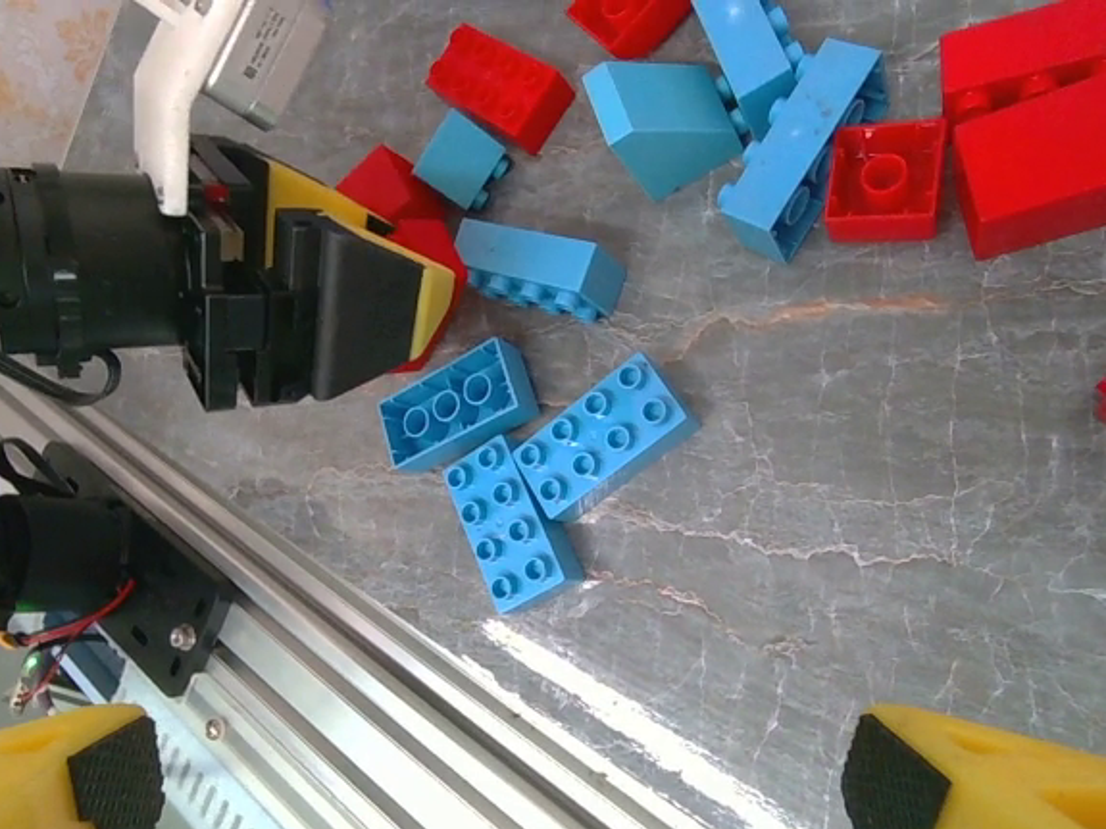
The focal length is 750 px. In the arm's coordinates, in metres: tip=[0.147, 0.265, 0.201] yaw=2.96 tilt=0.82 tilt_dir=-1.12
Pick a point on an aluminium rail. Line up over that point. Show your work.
Aluminium rail: at (414, 712)
Spot straight below the gripper: (799, 645)
Offset right in the image ~ -0.161 m
Offset up in the image ~ -0.035 m
Image right, in the arm's axes = (cos(yaw), sin(yaw)) = (cos(2.96), sin(2.96)) = (-0.984, 0.181)
Image up, in the arm's axes = (-sin(yaw), cos(yaw)) = (-0.181, -0.984)
Move = offset right * image right + offset up * image up = -0.161 * (-0.984, 0.181) + (-0.035) * (-0.181, -0.984) = (0.165, 0.005) m
New position = tip + move = (0.147, 0.265) + (0.165, 0.005) = (0.312, 0.270) m
Length of the move = sqrt(0.165**2 + 0.005**2) = 0.165 m
Already lined up (within 0.02 m)? 0.165 >= 0.02, so no
